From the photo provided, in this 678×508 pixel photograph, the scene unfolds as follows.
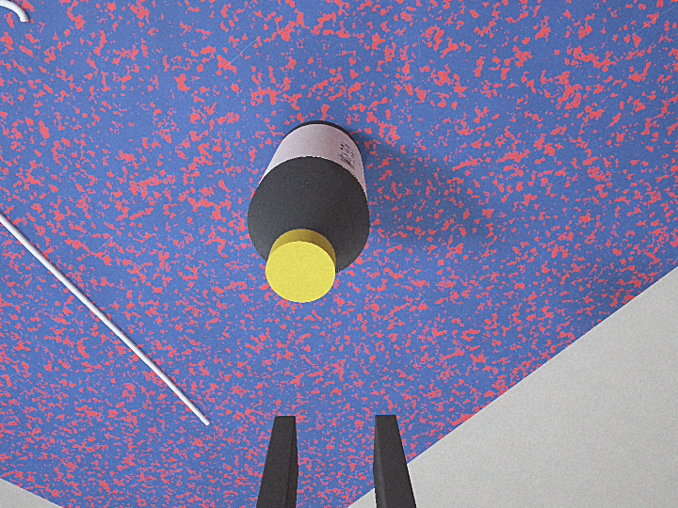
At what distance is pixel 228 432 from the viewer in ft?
1.585

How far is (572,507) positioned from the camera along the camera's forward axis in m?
1.884

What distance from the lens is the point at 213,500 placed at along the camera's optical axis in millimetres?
531

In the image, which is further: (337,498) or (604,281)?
(337,498)

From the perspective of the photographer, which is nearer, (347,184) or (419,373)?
(347,184)

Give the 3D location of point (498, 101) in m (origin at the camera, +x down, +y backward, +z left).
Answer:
(-0.110, -0.334, -0.115)

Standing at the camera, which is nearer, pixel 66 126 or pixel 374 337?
pixel 66 126

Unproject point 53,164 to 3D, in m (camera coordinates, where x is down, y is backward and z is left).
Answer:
(-0.069, -0.357, 0.221)

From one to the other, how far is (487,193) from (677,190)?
14.9 cm

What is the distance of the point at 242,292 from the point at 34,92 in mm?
215

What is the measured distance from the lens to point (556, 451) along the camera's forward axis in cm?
174.0

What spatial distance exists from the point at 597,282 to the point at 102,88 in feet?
1.393

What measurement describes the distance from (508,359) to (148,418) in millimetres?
365

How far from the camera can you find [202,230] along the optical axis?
0.381m

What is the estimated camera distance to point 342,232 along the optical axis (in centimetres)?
22.2

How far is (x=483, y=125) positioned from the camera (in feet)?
1.120

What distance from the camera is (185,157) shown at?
0.354 metres
